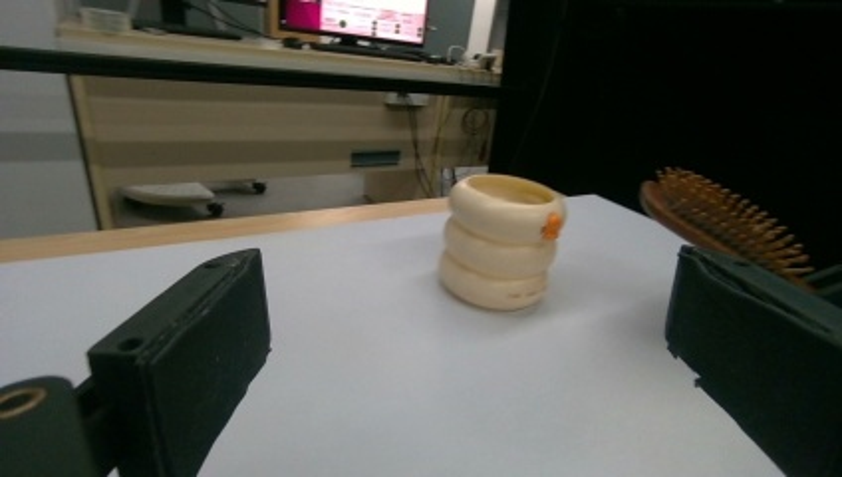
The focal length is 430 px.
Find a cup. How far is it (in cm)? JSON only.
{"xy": [499, 241], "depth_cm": 34.9}
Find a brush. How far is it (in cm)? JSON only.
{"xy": [725, 221], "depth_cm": 31.7}
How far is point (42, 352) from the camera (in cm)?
26.8
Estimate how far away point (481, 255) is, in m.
0.357
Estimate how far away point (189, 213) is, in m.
1.846
